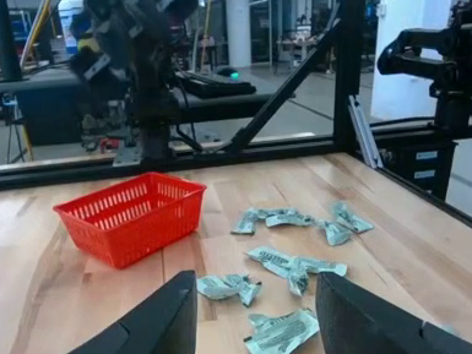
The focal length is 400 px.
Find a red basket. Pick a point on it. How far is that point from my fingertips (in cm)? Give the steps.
Where the fingertips would meet: at (258, 288), depth ≈ 11.0 cm
Red basket: at (148, 216), depth ≈ 48.1 cm
Ahead = object depth - fingertip depth = 48.1 - 11.0 = 37.1 cm
Right of the fingertips ≈ -9.8 cm
Down from the fingertips ≈ -2.3 cm
Straight-line distance = √(ahead² + right² + down²) = √(37.1² + (-9.8)² + (-2.3)²) = 38.4 cm
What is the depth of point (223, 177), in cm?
70.5
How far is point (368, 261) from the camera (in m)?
0.463
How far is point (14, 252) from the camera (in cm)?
53.0
